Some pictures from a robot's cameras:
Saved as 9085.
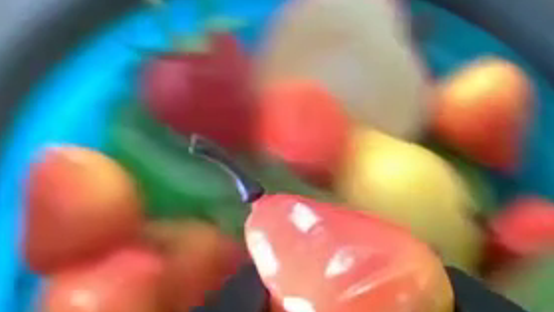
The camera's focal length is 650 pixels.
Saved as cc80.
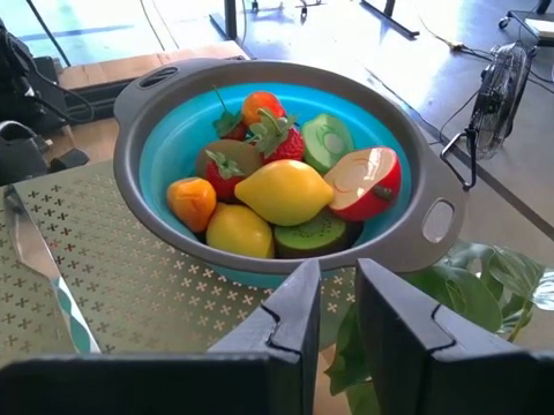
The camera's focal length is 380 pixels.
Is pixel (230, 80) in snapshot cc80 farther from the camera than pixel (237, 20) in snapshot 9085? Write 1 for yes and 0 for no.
1

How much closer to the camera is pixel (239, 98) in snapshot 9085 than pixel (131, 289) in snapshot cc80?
7.8 centimetres.

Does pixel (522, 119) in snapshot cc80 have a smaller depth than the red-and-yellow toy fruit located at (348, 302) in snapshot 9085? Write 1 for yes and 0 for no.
0

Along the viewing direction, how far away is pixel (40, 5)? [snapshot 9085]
17.1 centimetres.

